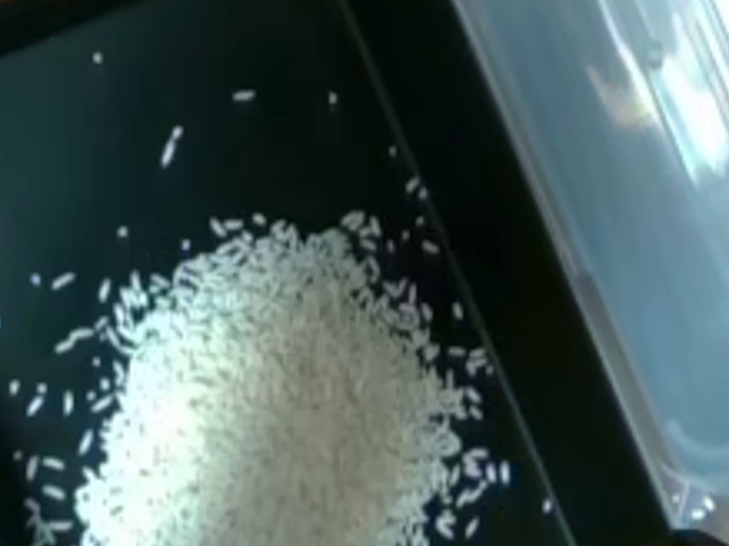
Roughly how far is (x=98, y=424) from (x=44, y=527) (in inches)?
1.30

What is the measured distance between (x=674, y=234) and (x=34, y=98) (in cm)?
19.2

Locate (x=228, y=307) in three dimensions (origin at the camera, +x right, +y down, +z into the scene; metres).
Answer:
(-0.042, 0.010, 0.329)

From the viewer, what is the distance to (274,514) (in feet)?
1.108

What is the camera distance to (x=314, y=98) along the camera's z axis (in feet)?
1.119

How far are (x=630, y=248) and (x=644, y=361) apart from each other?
0.046 metres

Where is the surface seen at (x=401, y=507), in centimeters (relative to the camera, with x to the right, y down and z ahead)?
(0.9, 7.4, 35.8)

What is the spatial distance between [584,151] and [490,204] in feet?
0.115

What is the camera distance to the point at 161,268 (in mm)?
319

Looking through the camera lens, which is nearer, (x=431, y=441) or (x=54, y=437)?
(x=54, y=437)

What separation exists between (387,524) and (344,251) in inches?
3.45

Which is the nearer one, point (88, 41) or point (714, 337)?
point (88, 41)

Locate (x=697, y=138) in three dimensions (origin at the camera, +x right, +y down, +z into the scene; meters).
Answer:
(0.087, -0.037, 0.313)

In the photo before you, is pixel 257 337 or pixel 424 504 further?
pixel 424 504

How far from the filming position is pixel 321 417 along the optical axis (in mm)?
344

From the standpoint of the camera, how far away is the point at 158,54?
0.317 metres

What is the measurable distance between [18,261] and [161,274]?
0.043 metres

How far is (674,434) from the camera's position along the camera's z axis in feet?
1.304

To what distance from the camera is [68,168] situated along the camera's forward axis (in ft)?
1.000

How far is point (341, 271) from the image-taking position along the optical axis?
34.6 centimetres

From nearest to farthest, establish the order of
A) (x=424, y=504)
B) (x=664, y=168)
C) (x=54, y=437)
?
(x=54, y=437) → (x=664, y=168) → (x=424, y=504)

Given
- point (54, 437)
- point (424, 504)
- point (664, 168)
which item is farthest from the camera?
point (424, 504)

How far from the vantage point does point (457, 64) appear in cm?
33.1
